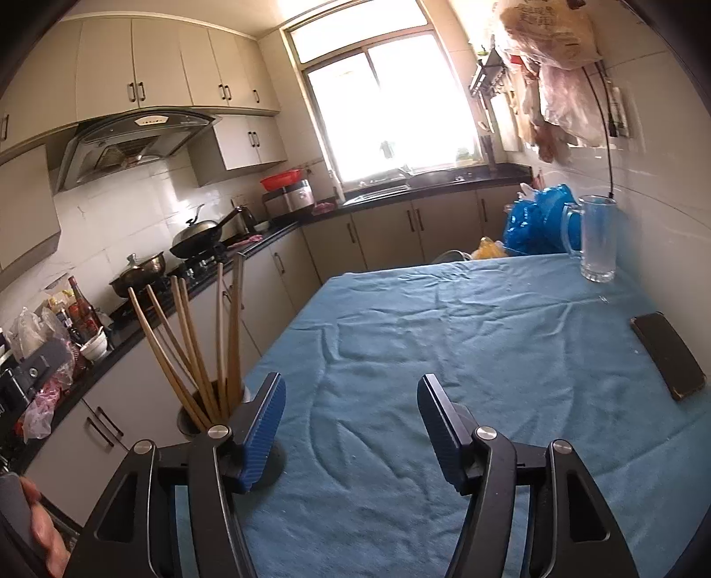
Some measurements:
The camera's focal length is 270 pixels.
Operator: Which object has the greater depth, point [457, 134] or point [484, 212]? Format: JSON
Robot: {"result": "point [457, 134]"}
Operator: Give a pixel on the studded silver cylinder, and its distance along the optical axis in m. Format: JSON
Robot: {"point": null, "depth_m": null}
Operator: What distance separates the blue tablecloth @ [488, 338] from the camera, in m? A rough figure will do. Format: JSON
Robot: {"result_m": 0.3}
